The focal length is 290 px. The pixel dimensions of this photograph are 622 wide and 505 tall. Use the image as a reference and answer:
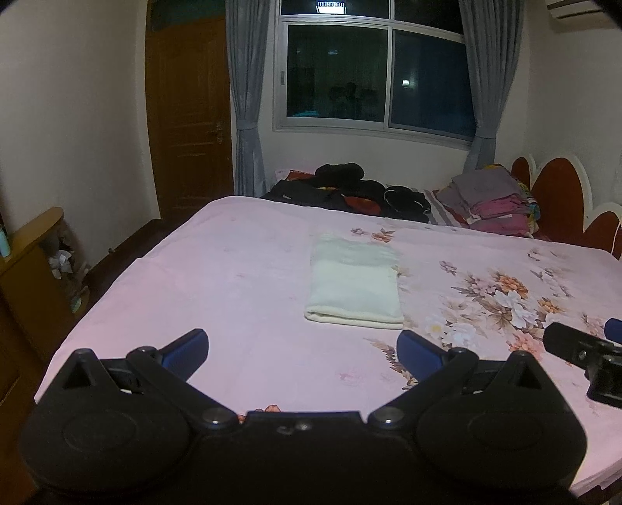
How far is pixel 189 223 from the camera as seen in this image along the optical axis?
0.80m

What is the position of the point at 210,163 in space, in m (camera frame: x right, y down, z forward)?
(-0.798, -0.852, 2.273)

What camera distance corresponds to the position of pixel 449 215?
5.519 ft

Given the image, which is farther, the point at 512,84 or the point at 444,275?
the point at 512,84

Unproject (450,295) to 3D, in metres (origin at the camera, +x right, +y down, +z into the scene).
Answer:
(0.321, 0.072, 0.575)

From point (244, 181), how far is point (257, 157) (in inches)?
8.66

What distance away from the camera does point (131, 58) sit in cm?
173.7

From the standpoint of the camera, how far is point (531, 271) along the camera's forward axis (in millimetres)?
672

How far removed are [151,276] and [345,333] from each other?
42.1cm

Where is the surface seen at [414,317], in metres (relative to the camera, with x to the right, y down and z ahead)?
(0.211, 0.104, 0.520)

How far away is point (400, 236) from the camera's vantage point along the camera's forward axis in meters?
0.80

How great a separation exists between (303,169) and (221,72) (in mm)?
1071

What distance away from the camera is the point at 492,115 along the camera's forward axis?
1694 mm

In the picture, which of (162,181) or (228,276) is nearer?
(228,276)

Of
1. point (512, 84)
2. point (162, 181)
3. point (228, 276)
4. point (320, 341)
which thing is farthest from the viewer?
point (162, 181)

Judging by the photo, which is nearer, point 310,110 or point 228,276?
point 228,276

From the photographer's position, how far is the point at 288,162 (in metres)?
2.23

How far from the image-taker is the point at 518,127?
5.644 ft

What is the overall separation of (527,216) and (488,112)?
0.90 meters

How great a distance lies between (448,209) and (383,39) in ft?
4.61

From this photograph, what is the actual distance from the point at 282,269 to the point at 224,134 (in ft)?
6.37

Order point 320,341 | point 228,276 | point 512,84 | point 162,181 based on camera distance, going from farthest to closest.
point 162,181 → point 512,84 → point 228,276 → point 320,341

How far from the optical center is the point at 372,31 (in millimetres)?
1640
